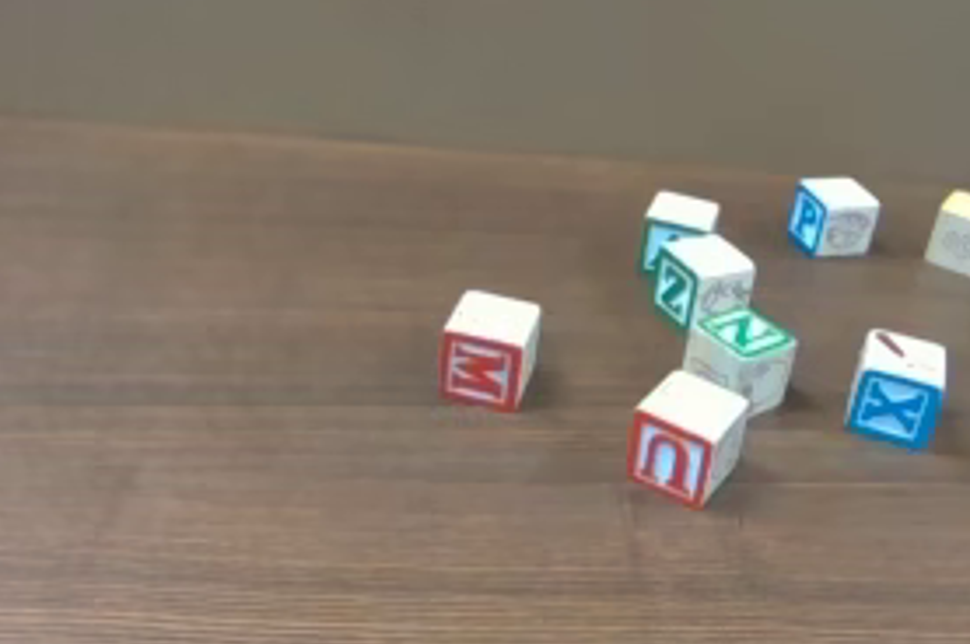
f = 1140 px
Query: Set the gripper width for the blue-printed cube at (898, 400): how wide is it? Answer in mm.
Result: 33 millimeters
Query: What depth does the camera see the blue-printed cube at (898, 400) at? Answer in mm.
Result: 421 millimeters
